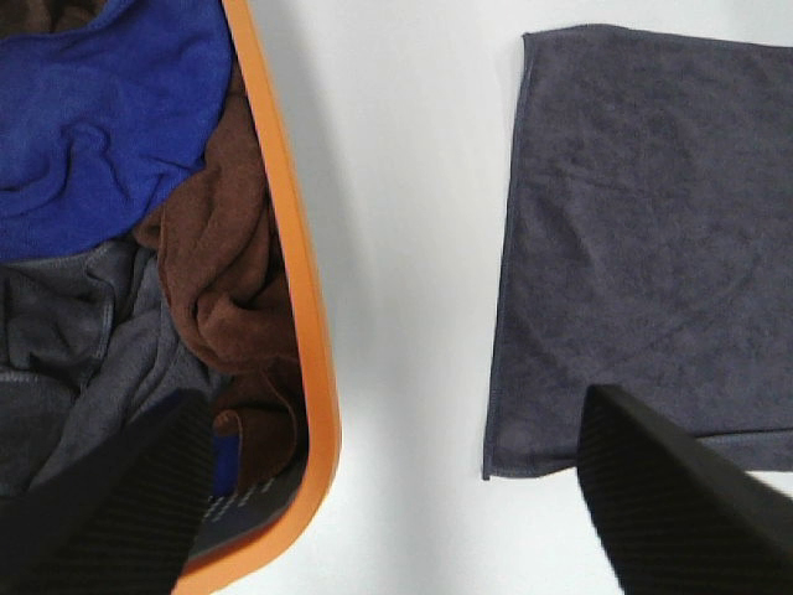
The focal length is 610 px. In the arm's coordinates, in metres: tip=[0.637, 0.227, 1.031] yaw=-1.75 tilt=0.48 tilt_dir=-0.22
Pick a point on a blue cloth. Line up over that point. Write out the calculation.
Blue cloth: at (112, 104)
Going straight down, the gripper lands at: (374, 369)
Gap right in the picture ~ -0.167 m
Gap up in the picture ~ 0.164 m
Picture right, in the arm's axes = (cos(yaw), sin(yaw)) = (cos(-1.75), sin(-1.75)) = (-0.178, -0.984)
Picture up, in the arm's axes = (-sin(yaw), cos(yaw)) = (0.984, -0.178)
Move = gap right * picture right + gap up * picture up = -0.167 * (-0.178, -0.984) + 0.164 * (0.984, -0.178) = (0.191, 0.135) m
New position = tip + move = (0.637, 0.227) + (0.191, 0.135) = (0.828, 0.362) m
Distance to move = sqrt(0.191**2 + 0.135**2) = 0.234 m
Lined up before moving (within 0.02 m)? 0.234 >= 0.02, so no
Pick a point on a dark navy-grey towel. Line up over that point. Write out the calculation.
Dark navy-grey towel: at (648, 263)
Going straight down, the gripper lands at: (374, 369)
Gap right in the picture ~ 0.194 m
Gap up in the picture ~ 0.077 m
Picture right, in the arm's axes = (cos(yaw), sin(yaw)) = (cos(-1.75), sin(-1.75)) = (-0.178, -0.984)
Picture up, in the arm's axes = (-sin(yaw), cos(yaw)) = (0.984, -0.178)
Move = gap right * picture right + gap up * picture up = 0.194 * (-0.178, -0.984) + 0.077 * (0.984, -0.178) = (0.041, -0.205) m
New position = tip + move = (0.637, 0.227) + (0.041, -0.205) = (0.678, 0.022) m
Distance to move = sqrt(0.041**2 + (-0.205)**2) = 0.209 m
Lined up before moving (within 0.02 m)? 0.209 >= 0.02, so no
